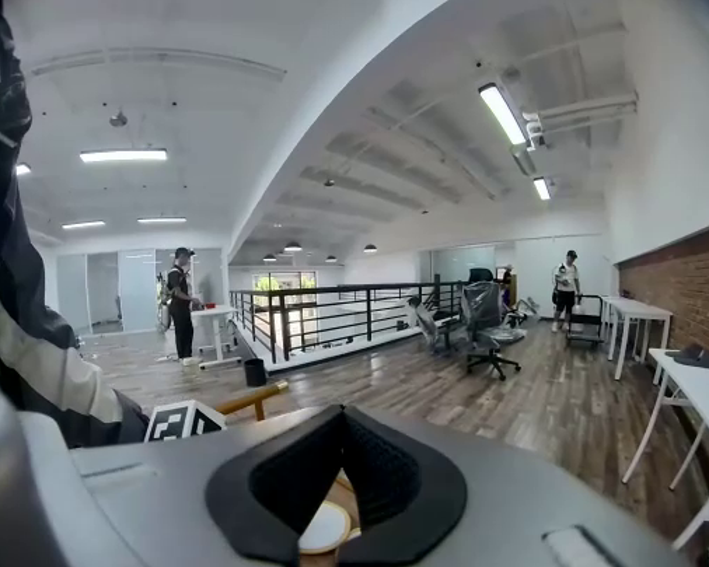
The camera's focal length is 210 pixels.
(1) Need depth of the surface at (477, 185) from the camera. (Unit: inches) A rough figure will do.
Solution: 178 in
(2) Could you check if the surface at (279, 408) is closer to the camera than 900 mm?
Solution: no
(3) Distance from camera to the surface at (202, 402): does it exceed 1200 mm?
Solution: yes
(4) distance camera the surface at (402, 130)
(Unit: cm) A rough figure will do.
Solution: 283 cm
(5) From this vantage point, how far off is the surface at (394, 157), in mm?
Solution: 3944 mm
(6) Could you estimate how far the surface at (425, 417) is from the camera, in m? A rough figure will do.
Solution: 1.43 m
